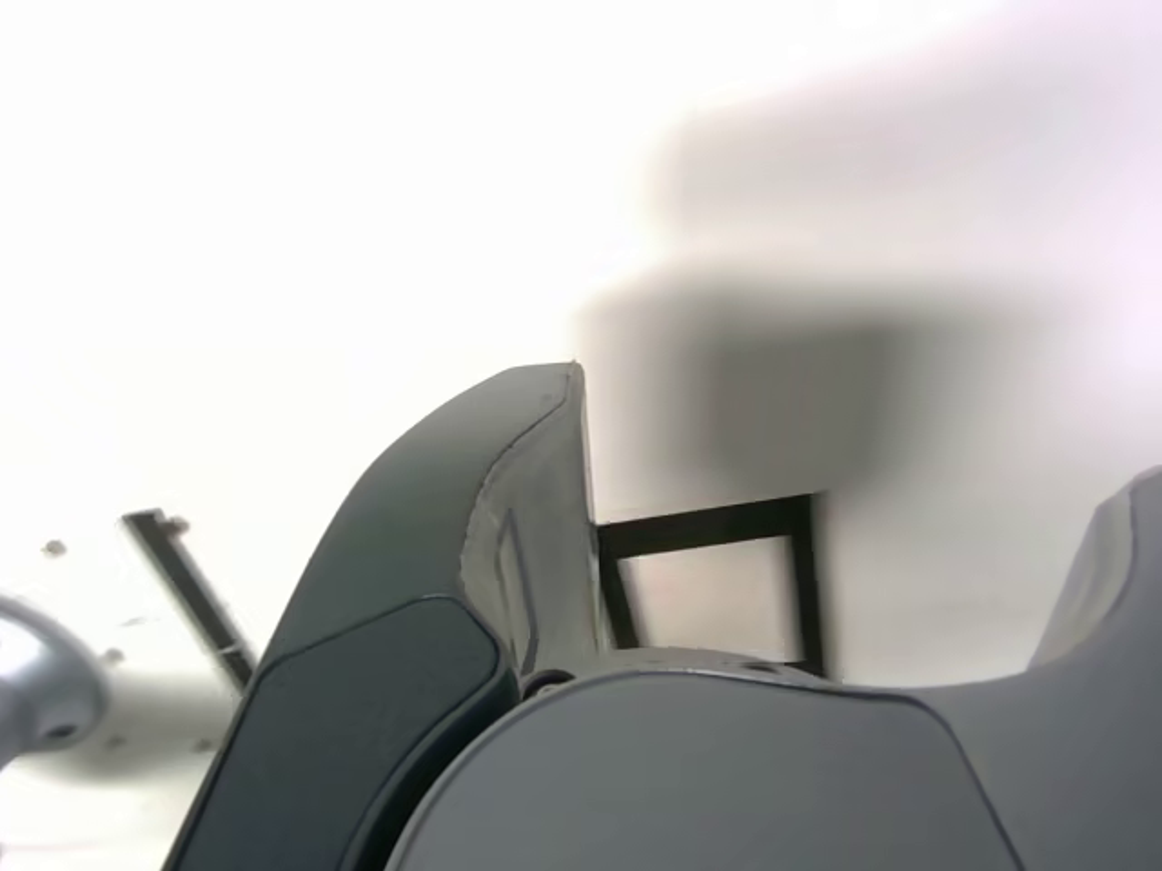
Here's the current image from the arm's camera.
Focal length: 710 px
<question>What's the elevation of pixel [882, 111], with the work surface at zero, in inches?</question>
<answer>0.0</answer>
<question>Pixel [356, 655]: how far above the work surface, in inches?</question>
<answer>7.2</answer>
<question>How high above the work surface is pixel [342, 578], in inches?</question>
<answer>6.8</answer>
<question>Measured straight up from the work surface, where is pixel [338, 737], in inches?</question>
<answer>7.5</answer>
